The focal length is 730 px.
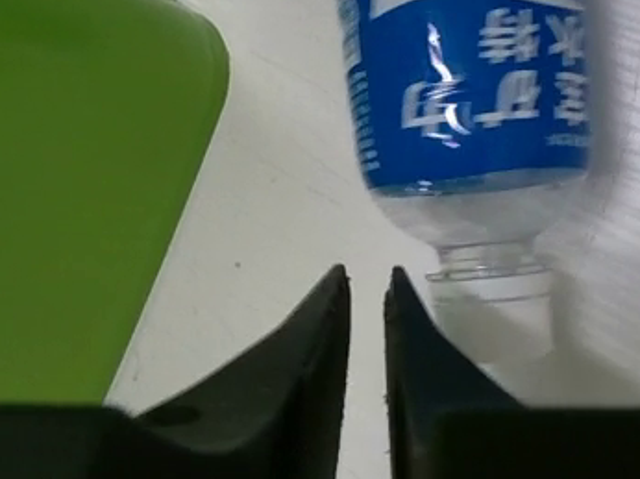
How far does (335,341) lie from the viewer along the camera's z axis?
0.446ft

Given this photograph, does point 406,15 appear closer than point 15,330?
Yes

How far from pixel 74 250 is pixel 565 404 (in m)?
0.17

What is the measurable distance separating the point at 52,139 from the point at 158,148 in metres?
0.04

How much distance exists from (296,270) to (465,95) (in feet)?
0.38

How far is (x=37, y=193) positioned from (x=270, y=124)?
0.08 meters

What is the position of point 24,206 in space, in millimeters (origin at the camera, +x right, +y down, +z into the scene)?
(-89, -10, 230)

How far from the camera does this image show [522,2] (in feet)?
0.53

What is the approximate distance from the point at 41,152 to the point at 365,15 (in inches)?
4.37

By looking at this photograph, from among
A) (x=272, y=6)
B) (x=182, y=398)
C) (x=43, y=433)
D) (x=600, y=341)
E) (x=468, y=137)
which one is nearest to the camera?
(x=43, y=433)

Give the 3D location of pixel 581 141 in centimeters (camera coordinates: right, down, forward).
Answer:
(6.3, -2.3, 16.7)

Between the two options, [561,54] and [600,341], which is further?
[600,341]

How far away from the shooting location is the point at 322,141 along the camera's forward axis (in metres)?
0.25

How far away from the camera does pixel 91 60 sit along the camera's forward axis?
0.23 metres

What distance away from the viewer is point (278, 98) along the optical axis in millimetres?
264

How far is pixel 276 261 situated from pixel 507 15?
0.434ft

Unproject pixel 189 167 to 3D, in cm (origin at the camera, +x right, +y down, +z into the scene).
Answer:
(-4.8, -2.7, 27.8)

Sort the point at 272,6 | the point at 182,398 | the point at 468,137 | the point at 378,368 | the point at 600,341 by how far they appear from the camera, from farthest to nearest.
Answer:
the point at 272,6, the point at 378,368, the point at 600,341, the point at 468,137, the point at 182,398

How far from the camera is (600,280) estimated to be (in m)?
0.20

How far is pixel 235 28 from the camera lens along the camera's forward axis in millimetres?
274

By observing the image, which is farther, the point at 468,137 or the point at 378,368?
the point at 378,368

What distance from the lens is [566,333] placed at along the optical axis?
208 millimetres

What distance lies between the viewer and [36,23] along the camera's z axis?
209 mm
